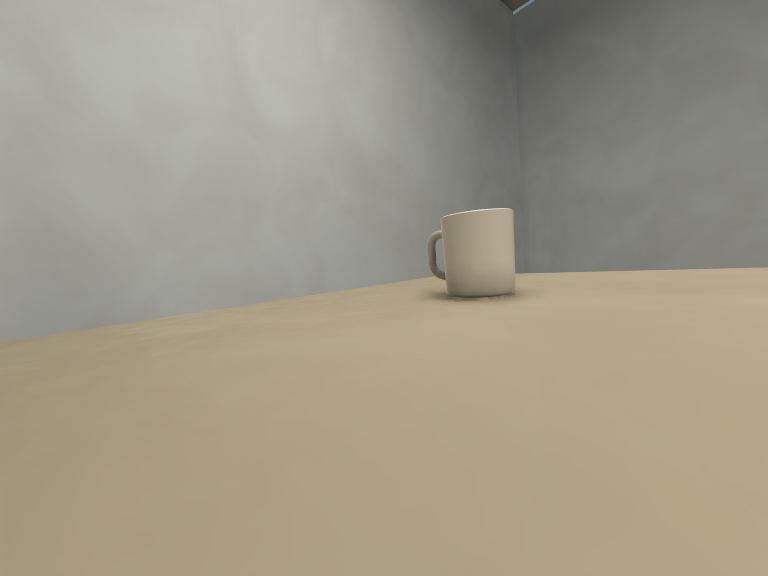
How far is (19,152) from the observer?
38.02 inches

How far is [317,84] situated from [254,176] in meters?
0.630

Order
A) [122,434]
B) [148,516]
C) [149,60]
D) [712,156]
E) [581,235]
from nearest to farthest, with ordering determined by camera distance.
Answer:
[148,516], [122,434], [149,60], [712,156], [581,235]

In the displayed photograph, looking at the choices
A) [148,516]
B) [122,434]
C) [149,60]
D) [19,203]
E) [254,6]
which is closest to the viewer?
[148,516]

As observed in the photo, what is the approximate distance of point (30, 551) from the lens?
63mm

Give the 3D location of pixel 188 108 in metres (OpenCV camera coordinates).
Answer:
(-0.777, -0.713, 1.255)

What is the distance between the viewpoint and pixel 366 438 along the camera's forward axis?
0.304ft

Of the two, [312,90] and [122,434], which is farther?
[312,90]

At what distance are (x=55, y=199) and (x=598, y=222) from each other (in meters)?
3.347

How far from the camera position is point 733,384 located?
10.6 cm

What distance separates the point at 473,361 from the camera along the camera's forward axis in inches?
5.91

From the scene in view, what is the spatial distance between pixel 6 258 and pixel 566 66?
3720mm

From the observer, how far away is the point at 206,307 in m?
1.304

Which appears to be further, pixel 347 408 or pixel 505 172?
pixel 505 172

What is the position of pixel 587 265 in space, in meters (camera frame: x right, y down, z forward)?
(1.799, -0.199, 2.792)

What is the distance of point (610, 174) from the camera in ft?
8.494

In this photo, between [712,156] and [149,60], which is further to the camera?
[712,156]

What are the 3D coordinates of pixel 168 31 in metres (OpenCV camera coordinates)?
(-0.825, -0.982, 1.209)

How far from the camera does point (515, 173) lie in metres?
3.016

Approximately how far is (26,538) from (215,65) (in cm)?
170.8

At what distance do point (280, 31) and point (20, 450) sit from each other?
1.921 m

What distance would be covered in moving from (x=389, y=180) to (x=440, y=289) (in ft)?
5.342

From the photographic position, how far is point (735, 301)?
0.750 feet
